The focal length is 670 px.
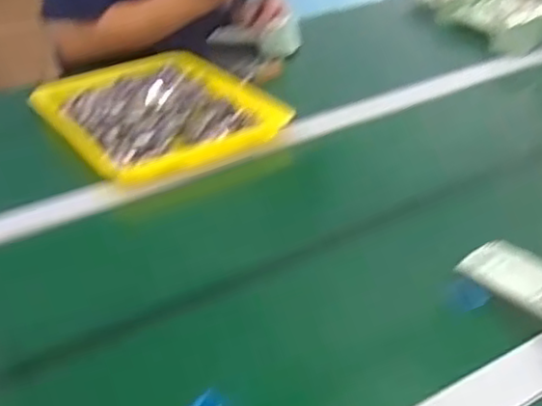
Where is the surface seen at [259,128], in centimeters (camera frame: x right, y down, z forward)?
(-1.4, -9.3, 84.0)

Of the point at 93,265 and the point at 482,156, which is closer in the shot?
the point at 93,265

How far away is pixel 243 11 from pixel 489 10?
0.403 m

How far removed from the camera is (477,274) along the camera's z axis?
1.887 ft

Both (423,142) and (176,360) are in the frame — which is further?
(423,142)

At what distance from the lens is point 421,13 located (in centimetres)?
119.8

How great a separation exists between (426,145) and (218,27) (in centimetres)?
40.7

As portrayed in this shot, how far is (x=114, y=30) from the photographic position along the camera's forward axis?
3.386 ft

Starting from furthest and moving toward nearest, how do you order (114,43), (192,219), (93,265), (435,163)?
1. (435,163)
2. (114,43)
3. (192,219)
4. (93,265)

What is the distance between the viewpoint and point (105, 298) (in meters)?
0.702

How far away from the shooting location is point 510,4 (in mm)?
1122

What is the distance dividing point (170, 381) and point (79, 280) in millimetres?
147

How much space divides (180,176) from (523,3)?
2.263 ft

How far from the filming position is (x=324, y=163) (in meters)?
1.055

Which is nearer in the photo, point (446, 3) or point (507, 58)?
point (507, 58)

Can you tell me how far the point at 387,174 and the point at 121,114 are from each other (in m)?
0.485

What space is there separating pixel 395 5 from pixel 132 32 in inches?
18.50

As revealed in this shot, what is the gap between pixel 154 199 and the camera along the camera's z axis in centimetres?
74.3

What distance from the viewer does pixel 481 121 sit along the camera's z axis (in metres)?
1.148

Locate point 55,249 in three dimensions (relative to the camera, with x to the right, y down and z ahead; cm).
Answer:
(-22.2, 4.8, 67.5)

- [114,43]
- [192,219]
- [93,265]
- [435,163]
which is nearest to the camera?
[93,265]

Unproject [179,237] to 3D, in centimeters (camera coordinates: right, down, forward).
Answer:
(-10.6, 4.0, 76.6)

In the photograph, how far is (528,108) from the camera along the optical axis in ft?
3.798
